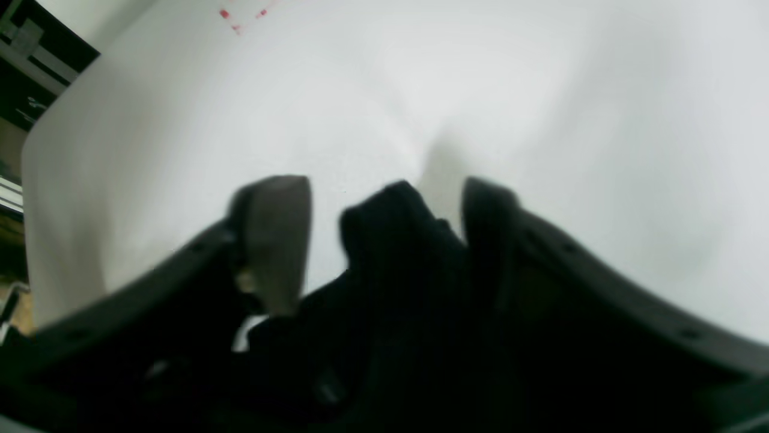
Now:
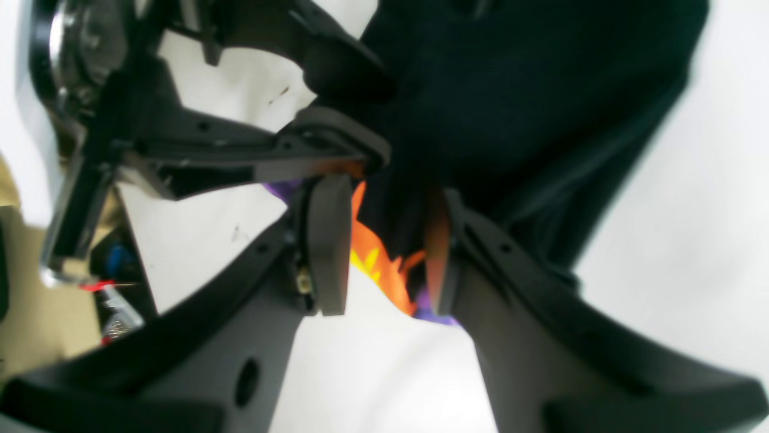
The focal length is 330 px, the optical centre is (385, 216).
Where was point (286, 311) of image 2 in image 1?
on the gripper
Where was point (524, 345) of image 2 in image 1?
on the gripper
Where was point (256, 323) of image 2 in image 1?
on the gripper
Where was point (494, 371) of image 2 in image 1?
on the gripper
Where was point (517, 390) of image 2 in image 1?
on the gripper
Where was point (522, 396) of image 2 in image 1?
on the gripper
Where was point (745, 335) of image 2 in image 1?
out of view
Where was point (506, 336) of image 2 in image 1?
on the gripper
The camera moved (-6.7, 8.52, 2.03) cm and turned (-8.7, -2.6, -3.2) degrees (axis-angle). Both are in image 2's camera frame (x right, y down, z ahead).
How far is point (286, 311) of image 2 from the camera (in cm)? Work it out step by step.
Same point in image 1: it moves with the camera, so can't triangulate
Depth by eye ≈ 8.6 cm
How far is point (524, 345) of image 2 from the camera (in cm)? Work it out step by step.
Same point in image 1: it moves with the camera, so can't triangulate
Depth by eye ≈ 6.4 cm
